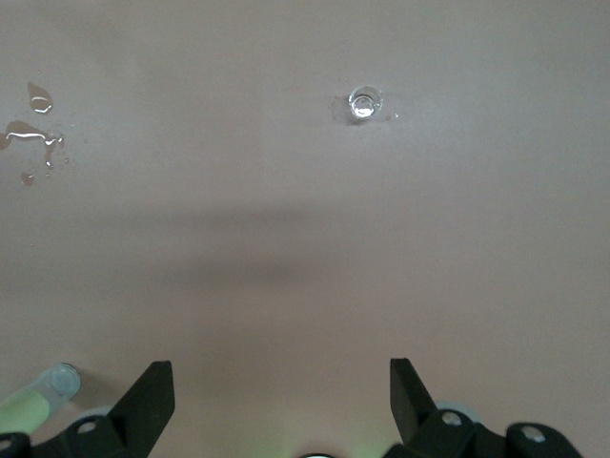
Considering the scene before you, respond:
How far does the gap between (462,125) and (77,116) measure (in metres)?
0.64

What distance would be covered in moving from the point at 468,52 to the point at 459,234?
284 millimetres

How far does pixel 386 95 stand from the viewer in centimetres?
58.0

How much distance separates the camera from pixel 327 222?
0.63m

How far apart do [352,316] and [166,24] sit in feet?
1.89

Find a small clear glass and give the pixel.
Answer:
(362, 104)

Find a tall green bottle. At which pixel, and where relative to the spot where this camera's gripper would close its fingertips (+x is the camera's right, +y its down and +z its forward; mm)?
(37, 404), offset (-457, 241, 470)

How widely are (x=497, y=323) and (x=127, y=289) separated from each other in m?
0.67

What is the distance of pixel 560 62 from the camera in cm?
55.1

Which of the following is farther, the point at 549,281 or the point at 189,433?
the point at 189,433

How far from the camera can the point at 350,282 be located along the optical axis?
64.3 centimetres

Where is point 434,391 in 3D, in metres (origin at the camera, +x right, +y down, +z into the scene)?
(0.231, 0.293, 0.668)

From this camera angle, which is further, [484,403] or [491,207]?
[484,403]

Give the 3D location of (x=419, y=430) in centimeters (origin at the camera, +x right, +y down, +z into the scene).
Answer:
(3.4, 6.0, 10.9)

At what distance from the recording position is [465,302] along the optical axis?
0.63 metres

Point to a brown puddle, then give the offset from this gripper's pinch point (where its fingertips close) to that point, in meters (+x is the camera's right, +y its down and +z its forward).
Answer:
(22, 128), offset (-0.486, -0.238, 0.473)

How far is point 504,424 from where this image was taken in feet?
2.19

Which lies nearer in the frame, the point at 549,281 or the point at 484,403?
the point at 549,281

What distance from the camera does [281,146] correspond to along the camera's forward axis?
0.61 m

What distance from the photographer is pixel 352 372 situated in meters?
0.67
